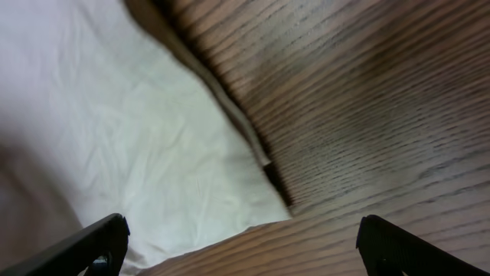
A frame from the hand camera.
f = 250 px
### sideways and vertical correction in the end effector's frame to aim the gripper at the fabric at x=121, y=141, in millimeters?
You'd move 111 millimetres left and 25 millimetres down.

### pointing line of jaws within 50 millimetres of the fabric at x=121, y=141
No.

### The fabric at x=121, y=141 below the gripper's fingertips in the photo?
No.

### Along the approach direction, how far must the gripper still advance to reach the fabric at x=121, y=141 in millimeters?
129 millimetres in the pointing direction.

